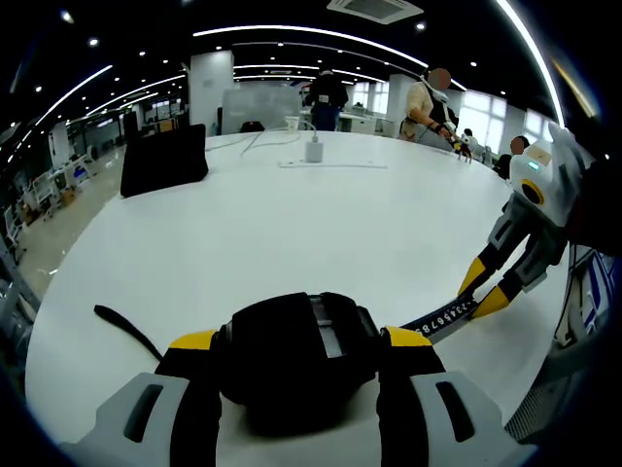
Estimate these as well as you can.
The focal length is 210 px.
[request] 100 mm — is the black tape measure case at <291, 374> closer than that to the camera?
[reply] yes
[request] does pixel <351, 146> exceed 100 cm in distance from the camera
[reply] no
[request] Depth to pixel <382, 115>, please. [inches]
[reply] approx. 203.9 in
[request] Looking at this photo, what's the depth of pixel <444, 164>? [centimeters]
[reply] approx. 77.3 cm
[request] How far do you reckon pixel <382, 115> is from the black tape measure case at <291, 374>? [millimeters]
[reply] approx. 6748 mm
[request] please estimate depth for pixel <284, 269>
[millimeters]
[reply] approx. 219 mm
